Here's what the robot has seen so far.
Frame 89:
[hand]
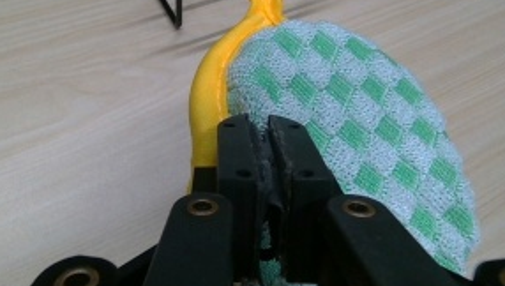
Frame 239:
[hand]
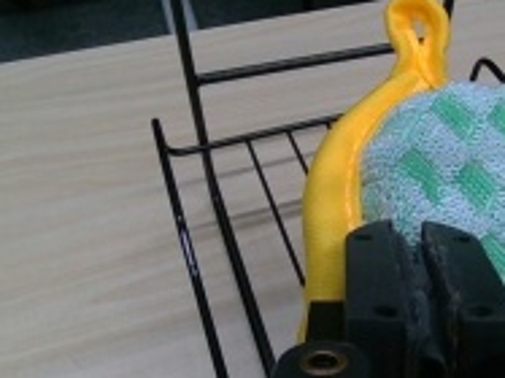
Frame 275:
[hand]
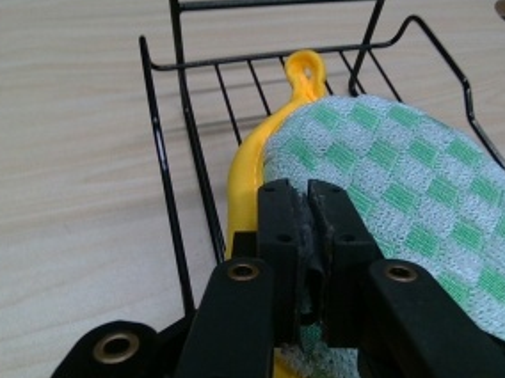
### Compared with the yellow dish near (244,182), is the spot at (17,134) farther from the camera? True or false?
True

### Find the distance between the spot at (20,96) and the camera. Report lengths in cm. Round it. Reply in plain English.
I'd estimate 22 cm.

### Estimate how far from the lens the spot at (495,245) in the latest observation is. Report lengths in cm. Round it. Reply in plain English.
13 cm from the camera.

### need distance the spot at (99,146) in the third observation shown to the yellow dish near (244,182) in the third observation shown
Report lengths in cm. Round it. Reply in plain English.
That's roughly 11 cm.

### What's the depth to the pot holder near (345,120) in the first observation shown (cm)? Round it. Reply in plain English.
Estimated at 14 cm.

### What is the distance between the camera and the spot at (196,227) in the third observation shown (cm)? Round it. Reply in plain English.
About 19 cm from the camera.

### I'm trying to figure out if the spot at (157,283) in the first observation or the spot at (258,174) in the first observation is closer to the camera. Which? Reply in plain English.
That's the spot at (157,283) in the first observation.

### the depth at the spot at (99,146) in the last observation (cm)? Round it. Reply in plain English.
Depth: 21 cm.

